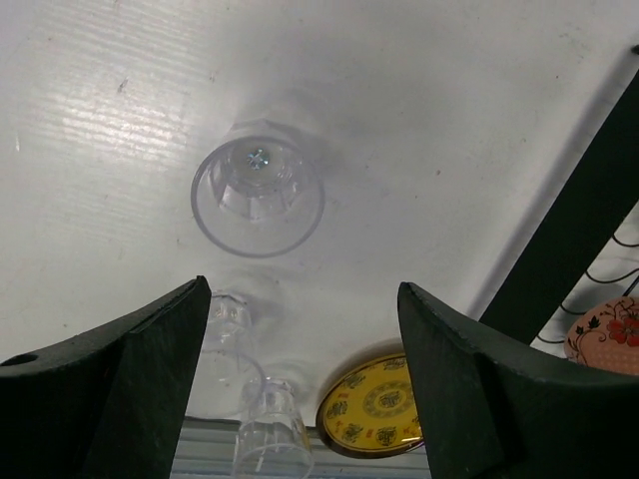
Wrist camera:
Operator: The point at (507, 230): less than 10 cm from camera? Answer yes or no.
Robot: no
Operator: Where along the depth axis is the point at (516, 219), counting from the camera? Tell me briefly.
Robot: Roughly 30.6 cm.
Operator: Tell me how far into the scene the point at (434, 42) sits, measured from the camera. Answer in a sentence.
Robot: Its depth is about 23.3 cm.
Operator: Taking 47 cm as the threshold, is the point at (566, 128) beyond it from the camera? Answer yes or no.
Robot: no
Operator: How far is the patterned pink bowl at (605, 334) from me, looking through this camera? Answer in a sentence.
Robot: Its depth is about 31.7 cm.
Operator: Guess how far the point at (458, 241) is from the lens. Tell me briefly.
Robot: Roughly 30.8 cm from the viewpoint.
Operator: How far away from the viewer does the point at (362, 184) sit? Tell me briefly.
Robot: Estimated at 27.1 cm.
